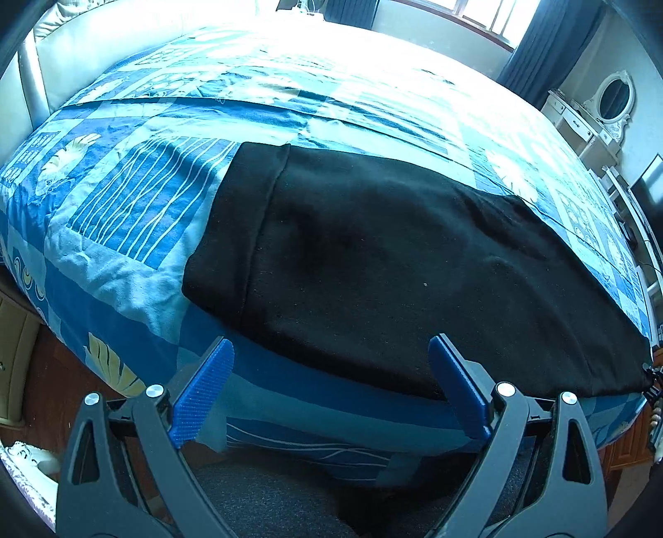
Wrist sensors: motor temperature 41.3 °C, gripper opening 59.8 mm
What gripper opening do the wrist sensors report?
59.8 mm

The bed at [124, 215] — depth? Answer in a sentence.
Measured from the camera, the bed at [124, 215] is 17 cm away.

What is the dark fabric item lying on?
It is lying on a bed with a blue patterned cover.

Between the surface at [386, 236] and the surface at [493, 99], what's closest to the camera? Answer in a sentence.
Comparing how far the surface at [386, 236] and the surface at [493, 99] are from the camera, the nearer is the surface at [386, 236].

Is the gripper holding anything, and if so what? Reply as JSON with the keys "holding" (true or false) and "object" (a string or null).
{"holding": false, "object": null}

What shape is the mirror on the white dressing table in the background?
Oval

